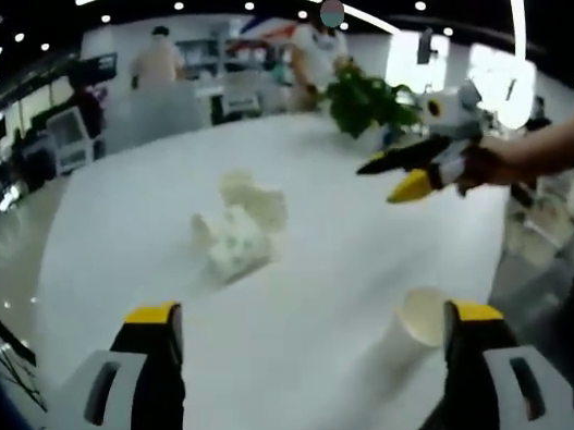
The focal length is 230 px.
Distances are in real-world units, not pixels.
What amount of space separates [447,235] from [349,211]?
0.23 meters

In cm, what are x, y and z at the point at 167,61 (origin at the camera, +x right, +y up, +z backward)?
(-122.2, 147.2, -168.3)

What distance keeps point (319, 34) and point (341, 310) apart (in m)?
1.62

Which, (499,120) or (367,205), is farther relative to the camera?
(499,120)

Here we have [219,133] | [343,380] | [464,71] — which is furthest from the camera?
[464,71]

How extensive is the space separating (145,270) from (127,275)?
3.6 centimetres

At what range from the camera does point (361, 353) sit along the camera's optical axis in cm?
23.8

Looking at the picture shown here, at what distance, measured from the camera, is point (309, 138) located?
902mm

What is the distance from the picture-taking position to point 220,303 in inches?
11.78

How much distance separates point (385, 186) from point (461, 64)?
5.45 metres

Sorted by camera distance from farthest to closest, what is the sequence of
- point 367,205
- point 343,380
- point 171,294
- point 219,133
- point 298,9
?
point 298,9 > point 219,133 > point 367,205 > point 171,294 > point 343,380

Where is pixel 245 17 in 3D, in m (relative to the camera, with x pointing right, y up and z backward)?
(-1.083, 4.449, -3.812)

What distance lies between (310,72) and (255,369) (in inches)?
62.82

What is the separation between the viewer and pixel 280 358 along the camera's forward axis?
0.24 meters

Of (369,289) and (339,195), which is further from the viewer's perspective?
(339,195)

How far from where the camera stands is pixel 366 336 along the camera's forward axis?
0.26 metres

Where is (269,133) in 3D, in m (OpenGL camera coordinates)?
(-0.079, 0.349, -0.953)

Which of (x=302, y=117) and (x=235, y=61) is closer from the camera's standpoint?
(x=302, y=117)

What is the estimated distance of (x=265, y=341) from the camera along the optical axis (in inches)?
10.08

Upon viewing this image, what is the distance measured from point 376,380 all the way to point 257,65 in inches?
221.88

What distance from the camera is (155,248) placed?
377mm

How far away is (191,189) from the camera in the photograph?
0.55 meters

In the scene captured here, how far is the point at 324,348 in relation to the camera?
0.811 ft
